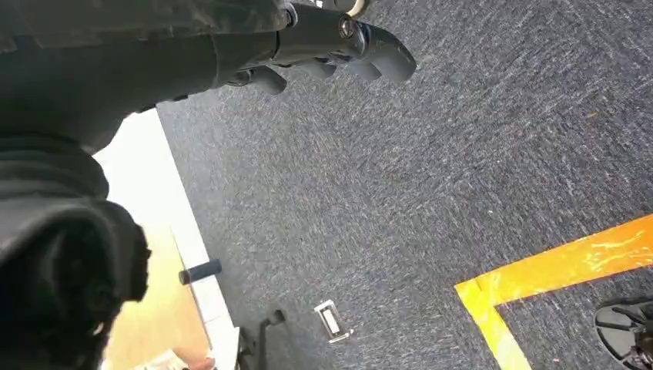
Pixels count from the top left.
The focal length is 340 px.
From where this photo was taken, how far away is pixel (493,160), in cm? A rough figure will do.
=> 53 cm
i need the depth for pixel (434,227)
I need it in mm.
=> 628 mm
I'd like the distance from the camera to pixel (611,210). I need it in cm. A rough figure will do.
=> 43 cm
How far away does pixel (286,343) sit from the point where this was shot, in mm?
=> 1063 mm
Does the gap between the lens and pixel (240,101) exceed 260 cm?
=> no
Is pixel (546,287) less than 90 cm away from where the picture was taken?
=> yes
